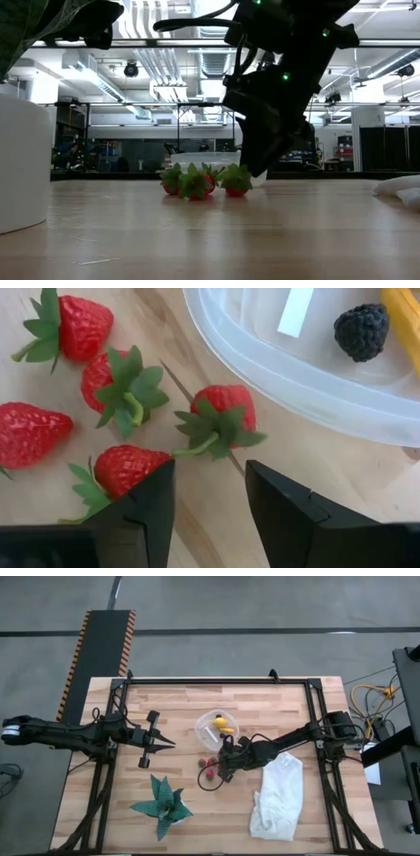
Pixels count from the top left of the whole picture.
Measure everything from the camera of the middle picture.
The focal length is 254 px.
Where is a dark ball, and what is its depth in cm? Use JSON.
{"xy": [363, 331], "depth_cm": 12.1}
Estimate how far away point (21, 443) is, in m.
0.11
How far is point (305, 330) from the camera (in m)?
0.14
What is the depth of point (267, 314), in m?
0.14
